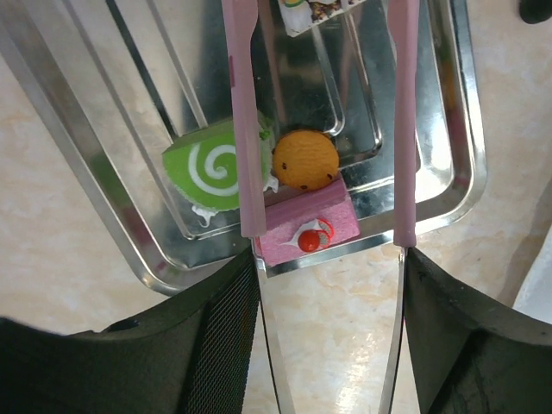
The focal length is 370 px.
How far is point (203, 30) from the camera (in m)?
0.217
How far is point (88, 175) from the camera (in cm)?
23.8
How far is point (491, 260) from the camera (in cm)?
29.7
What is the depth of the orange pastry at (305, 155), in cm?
24.5
